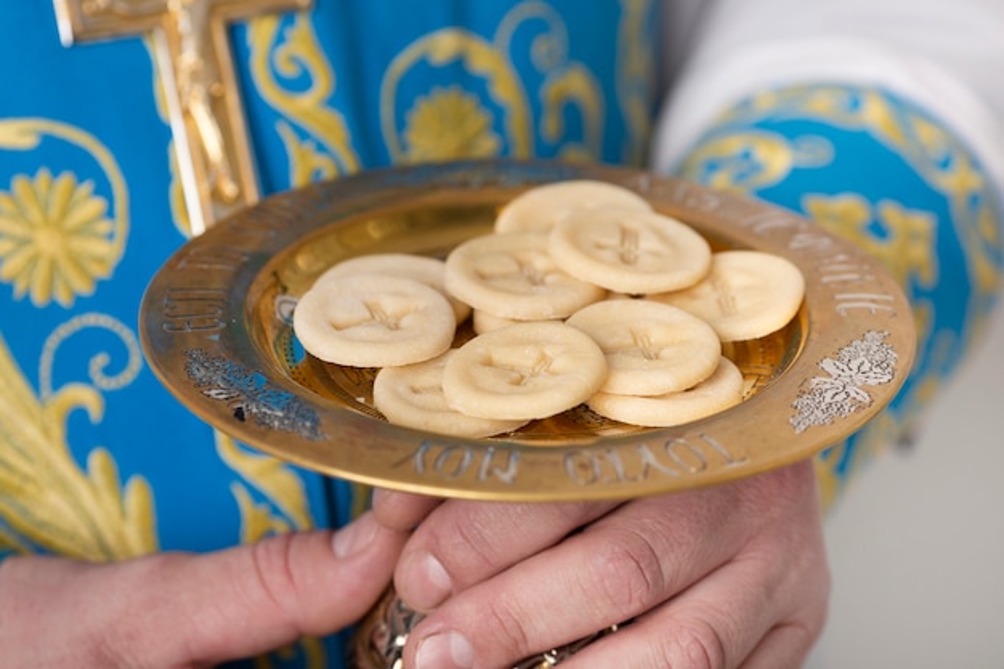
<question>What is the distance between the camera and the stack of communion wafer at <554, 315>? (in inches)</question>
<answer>16.2 inches</answer>
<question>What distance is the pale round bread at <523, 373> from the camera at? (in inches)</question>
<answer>15.3 inches</answer>
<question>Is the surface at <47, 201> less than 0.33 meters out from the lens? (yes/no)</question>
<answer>No</answer>
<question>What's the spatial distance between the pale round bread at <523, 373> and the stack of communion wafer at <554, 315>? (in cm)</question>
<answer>2.6 centimeters</answer>
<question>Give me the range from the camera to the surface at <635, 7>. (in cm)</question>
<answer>58.4 centimeters</answer>
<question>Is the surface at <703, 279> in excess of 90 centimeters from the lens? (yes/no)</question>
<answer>No</answer>
